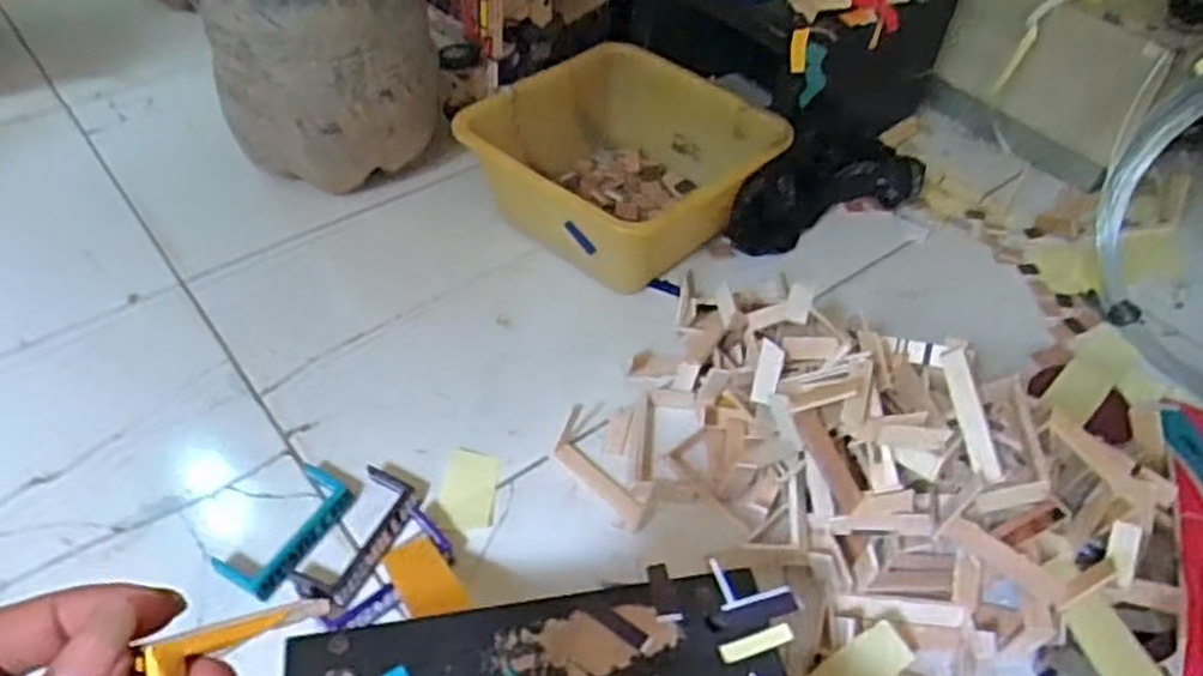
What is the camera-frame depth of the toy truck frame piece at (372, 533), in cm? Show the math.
Opposite edges: (398, 476), (309, 598)
Real span across the view ≈ 11.9 cm
Apparent span = √((398 − 309)² + (598 − 476)²) = 151 px
Focal length ≈ 860 px
Depth = focal length × real span / apparent span = 860 × 11.9 / 151 = 67.8 cm
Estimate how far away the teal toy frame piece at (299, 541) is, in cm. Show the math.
Opposite edges: (339, 477), (234, 584)
Real span across the view ≈ 11.9 cm
Apparent span = √((339 − 234)² + (584 − 477)²) = 150 px
Depth = focal length × real span / apparent span = 860 × 11.9 / 150 = 68.2 cm
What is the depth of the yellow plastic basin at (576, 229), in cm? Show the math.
Opposite edges: (498, 91), (717, 236)
Real span across the view ≈ 28.6 cm
Apparent span = √((717 − 498)² + (236 − 91)²) = 263 px
Depth = focal length × real span / apparent span = 860 × 28.6 / 263 = 93.5 cm
